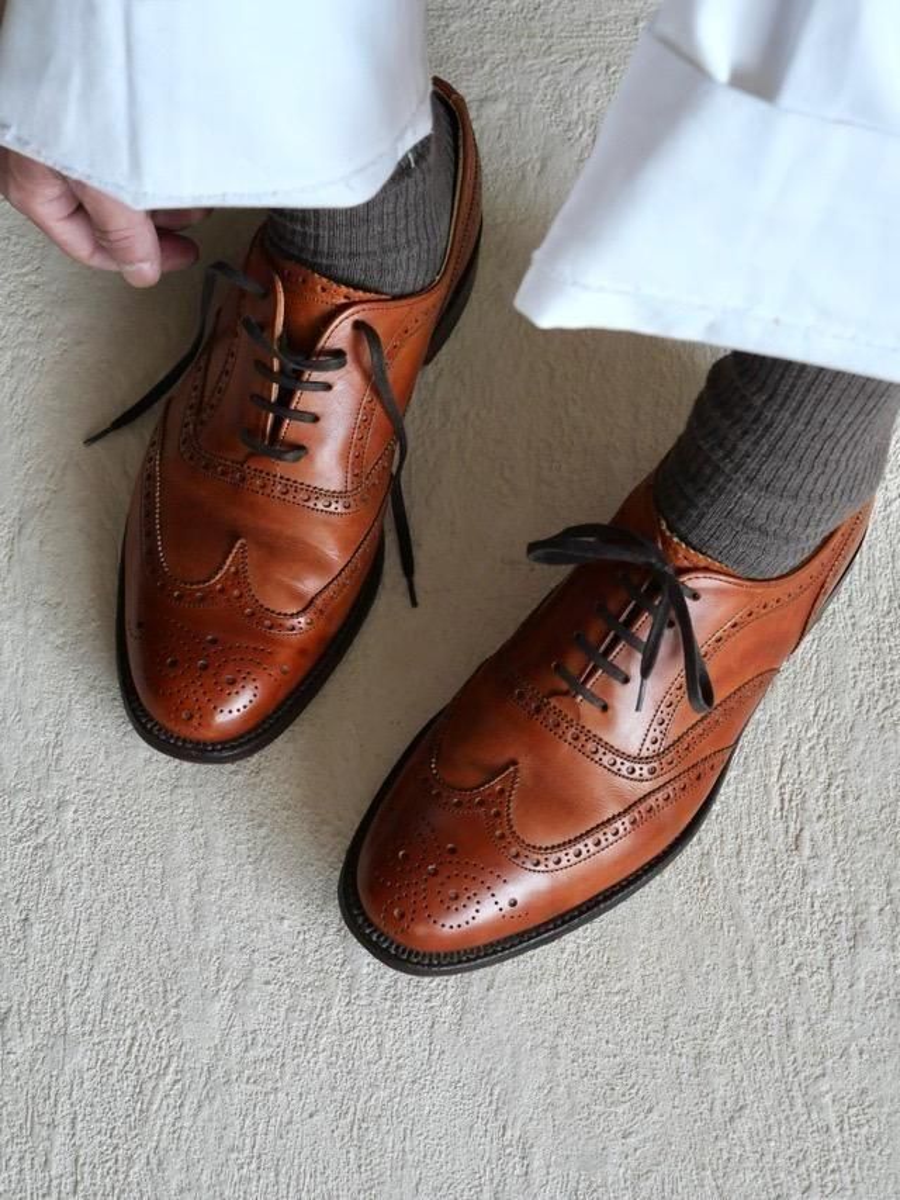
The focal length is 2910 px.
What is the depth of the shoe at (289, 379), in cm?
118.1
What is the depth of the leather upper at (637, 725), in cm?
112.0
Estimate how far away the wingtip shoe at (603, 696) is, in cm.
112.0
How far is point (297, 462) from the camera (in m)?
1.127
